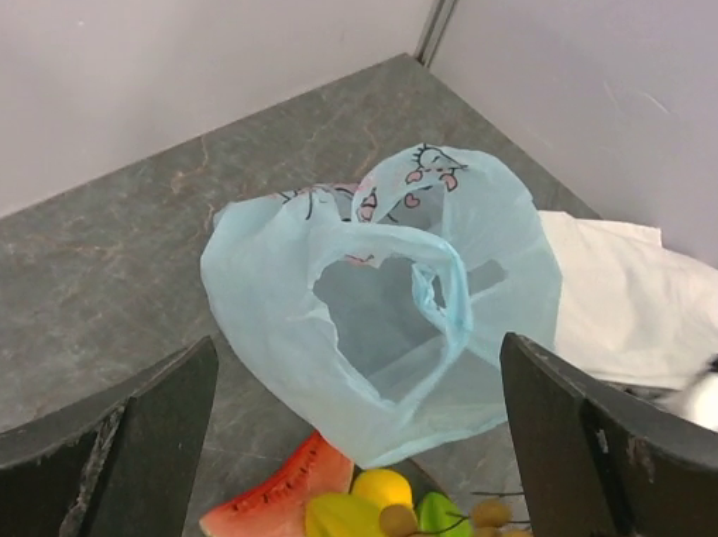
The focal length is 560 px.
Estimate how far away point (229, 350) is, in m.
0.58
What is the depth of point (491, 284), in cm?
54.2
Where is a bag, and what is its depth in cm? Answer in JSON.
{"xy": [391, 354], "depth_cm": 62.4}
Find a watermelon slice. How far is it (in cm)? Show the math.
Position in the image: (263, 520)
Endpoints: (266, 481), (305, 534)
Size in pixels = √((305 − 266)² + (534 − 481)²) = 66 px
Real size ≈ 5.4 cm
Depth = focal length × real size / size in pixels = 560 × 5.4 / 66 = 45.8 cm
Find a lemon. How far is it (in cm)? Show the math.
Position in the image: (385, 488)
Endpoints: (351, 489), (411, 489)
Size in pixels = 411 − 351 = 60 px
Real size ≈ 5.2 cm
Depth = focal length × real size / size in pixels = 560 × 5.2 / 60 = 48.5 cm
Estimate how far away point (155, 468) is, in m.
0.10
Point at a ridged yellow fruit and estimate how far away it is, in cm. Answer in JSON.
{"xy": [344, 534], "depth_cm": 41.9}
